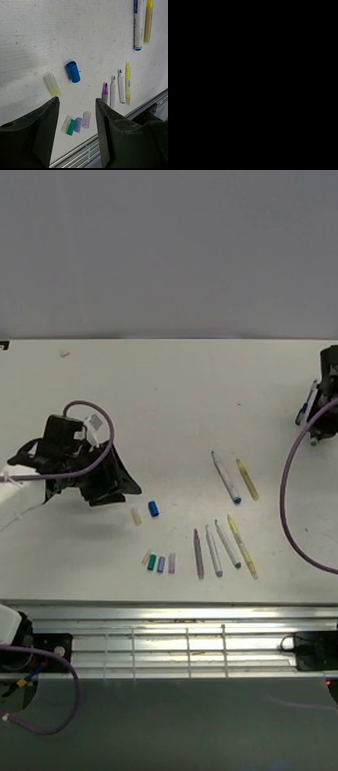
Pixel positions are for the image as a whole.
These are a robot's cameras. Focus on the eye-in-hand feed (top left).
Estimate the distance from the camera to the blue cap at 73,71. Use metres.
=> 0.206 metres
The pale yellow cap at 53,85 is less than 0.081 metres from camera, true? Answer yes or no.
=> No
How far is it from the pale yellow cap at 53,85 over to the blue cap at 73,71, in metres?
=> 0.035 metres
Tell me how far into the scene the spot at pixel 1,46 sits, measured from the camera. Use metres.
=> 0.143 metres
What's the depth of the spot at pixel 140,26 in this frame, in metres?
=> 0.274 metres
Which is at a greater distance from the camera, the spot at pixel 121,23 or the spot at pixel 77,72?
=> The spot at pixel 121,23
